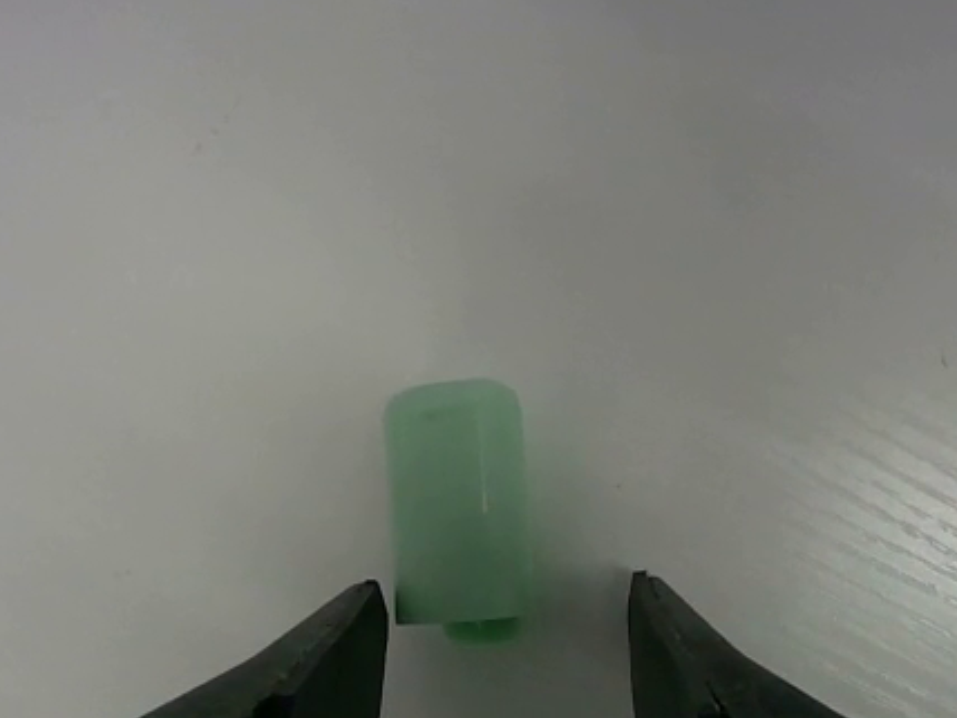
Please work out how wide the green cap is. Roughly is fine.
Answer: 2 centimeters, roughly.
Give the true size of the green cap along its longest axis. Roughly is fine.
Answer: Probably 4 centimeters.
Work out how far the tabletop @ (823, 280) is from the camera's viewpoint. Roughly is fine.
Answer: Close to 15 centimeters.
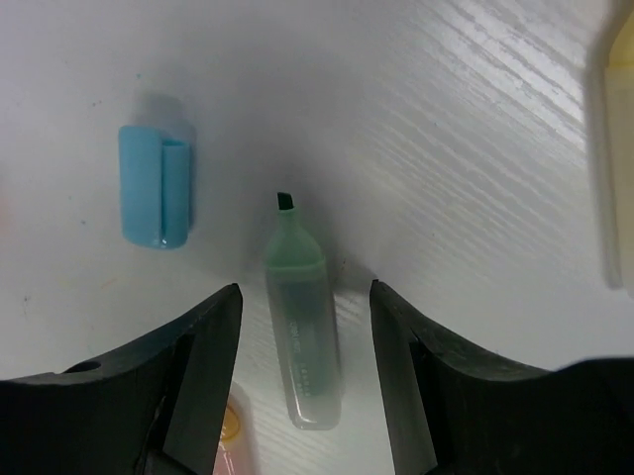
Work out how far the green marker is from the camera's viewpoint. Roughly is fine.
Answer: Close to 15 centimeters.
